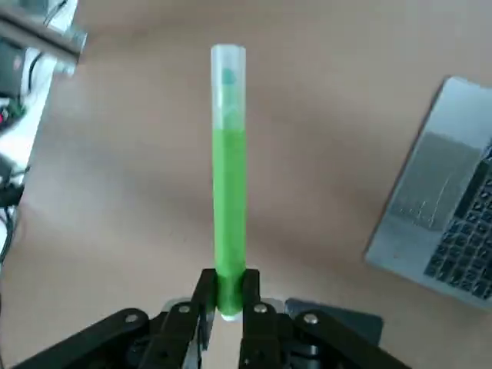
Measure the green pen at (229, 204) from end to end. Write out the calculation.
Real size: about 12.3 cm
Opposite edges: (228, 44), (230, 316)
Apparent size = sqrt((230 - 228)^2 + (316 - 44)^2) = 272 px
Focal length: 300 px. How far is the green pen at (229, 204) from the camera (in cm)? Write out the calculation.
Depth = focal length * real size / apparent size = 300 * 12.3 / 272 = 13.6 cm
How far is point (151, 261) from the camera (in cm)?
53.2
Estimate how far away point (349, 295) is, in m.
0.489
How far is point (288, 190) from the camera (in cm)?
48.5
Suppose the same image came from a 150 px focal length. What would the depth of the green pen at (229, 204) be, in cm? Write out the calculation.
Depth = focal length * real size / apparent size = 150 * 12.3 / 272 = 6.8 cm
